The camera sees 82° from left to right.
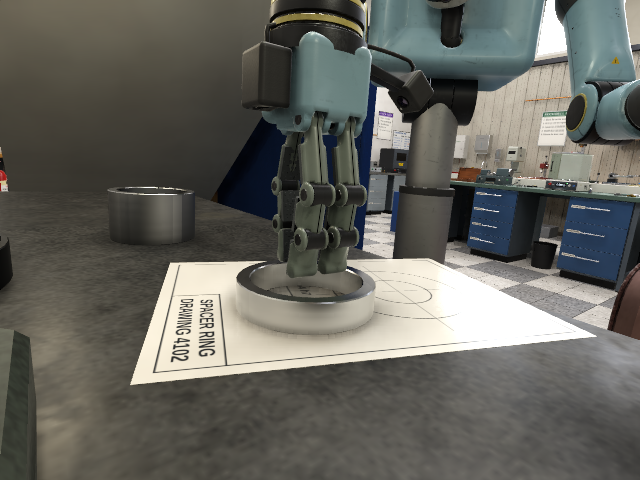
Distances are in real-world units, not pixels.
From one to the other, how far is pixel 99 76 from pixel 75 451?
4.144 feet

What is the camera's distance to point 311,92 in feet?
0.727

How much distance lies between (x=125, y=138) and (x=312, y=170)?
140.2 centimetres

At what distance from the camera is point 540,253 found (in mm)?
4028

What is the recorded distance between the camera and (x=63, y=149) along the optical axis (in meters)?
1.342

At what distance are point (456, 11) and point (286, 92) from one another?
618 mm

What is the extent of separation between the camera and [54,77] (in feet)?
3.502

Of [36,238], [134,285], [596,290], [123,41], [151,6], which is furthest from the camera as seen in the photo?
[596,290]

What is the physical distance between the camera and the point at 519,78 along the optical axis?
6.773m

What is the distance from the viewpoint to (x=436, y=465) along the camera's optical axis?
0.138 metres

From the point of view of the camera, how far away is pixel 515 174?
6.380 meters

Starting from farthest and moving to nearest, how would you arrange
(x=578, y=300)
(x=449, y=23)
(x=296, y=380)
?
(x=578, y=300), (x=449, y=23), (x=296, y=380)

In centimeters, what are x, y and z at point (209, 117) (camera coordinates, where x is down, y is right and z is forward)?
(-46.8, -42.2, 141.8)

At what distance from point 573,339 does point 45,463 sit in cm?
29.7

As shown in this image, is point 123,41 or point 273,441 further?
point 123,41

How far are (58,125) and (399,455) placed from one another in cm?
148.8

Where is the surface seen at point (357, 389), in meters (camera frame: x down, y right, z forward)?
(0.073, 0.018, 0.182)

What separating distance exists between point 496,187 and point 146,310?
4475mm

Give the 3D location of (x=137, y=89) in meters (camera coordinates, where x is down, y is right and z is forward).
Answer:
(-0.485, -0.588, 1.195)

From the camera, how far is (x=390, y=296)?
0.314 metres

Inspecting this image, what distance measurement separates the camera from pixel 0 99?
108.0 centimetres

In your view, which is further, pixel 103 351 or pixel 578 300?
pixel 578 300

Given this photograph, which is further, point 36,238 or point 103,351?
point 36,238
